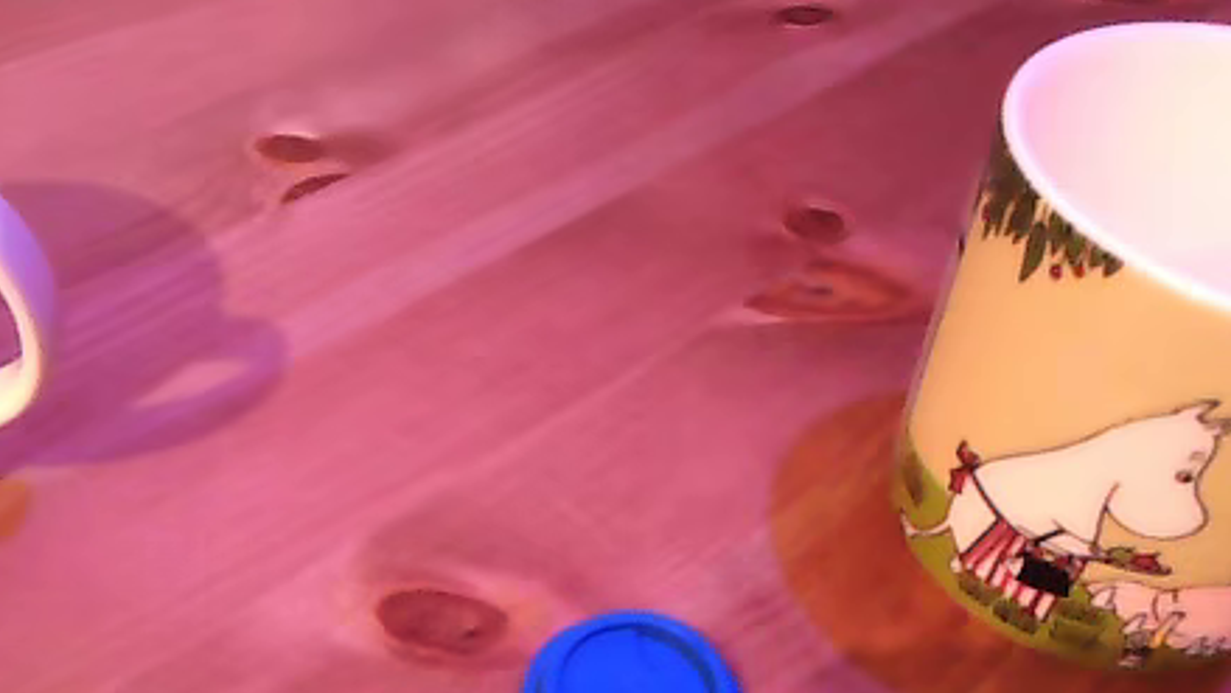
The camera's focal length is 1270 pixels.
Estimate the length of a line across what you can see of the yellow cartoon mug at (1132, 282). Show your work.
Physical size ≈ 10.4 cm
Edge pixels: (1132, 26), (1132, 669)
Size in the image = 669 - 26 = 643 px
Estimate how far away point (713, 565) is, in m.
0.23
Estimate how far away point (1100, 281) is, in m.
0.17
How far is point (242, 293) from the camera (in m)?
0.27
